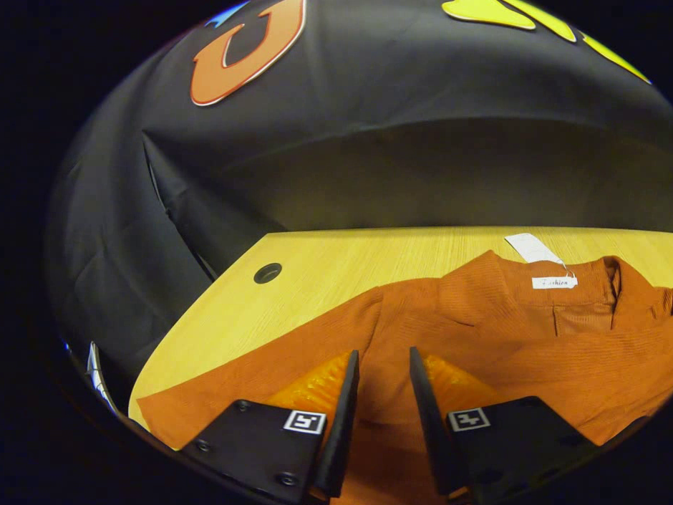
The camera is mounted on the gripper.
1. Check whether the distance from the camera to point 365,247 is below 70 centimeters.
yep
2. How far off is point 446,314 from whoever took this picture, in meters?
It's roughly 0.190 meters from the lens.
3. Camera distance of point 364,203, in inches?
Somewhere near 14.0 inches.
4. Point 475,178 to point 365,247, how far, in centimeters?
Roughly 20.0 centimeters in a straight line.
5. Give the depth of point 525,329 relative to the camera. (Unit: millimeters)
Around 138 millimeters.
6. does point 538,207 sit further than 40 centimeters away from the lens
nope
